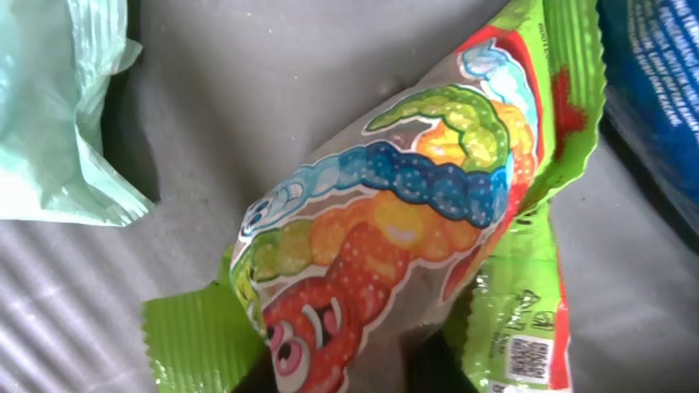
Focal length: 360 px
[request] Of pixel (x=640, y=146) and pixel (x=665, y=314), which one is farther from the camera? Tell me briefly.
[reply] Pixel (x=665, y=314), it's more distant.
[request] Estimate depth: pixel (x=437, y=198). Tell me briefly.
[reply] Somewhere near 6.6 centimeters.
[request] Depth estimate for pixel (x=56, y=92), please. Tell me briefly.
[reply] It's 7.4 centimeters away.
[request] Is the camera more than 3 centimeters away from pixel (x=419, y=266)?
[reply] Yep.
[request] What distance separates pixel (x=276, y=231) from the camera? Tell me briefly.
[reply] The depth is 7.0 centimeters.
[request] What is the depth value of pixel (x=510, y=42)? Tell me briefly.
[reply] Roughly 7.4 centimeters from the viewpoint.
